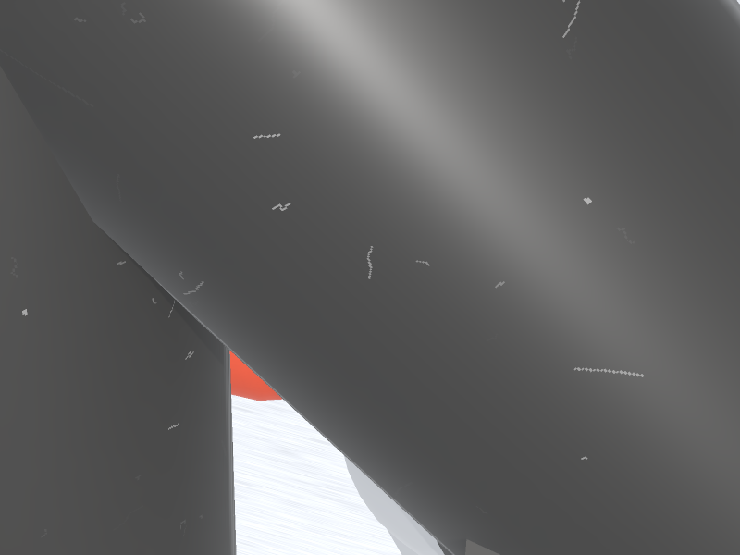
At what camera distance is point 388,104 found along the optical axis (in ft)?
0.69

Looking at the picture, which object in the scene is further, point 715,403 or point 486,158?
point 715,403

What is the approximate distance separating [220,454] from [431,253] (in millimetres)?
70

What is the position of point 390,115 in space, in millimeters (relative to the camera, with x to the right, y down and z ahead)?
(2, -16, 212)

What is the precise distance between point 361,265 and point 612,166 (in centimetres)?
2.9

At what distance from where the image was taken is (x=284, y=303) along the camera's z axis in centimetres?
22.8

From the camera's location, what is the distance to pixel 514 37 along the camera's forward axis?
0.706ft

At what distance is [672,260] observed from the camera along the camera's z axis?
0.23m

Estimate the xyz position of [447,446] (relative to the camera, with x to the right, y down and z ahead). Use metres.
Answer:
(0.009, 0.019, 0.240)

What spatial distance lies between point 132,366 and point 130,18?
0.190 feet

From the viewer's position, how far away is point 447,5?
21.0 centimetres

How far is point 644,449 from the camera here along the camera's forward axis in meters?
0.24

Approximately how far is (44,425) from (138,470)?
1.9cm

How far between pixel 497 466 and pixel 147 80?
65mm

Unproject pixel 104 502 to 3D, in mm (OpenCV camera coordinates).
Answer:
(-33, 28, 258)

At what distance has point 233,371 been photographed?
1.932ft

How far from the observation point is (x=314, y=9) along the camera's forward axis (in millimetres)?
205

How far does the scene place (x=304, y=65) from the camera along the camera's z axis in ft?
0.68

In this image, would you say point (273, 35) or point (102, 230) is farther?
point (102, 230)

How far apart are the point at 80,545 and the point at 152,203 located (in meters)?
0.06
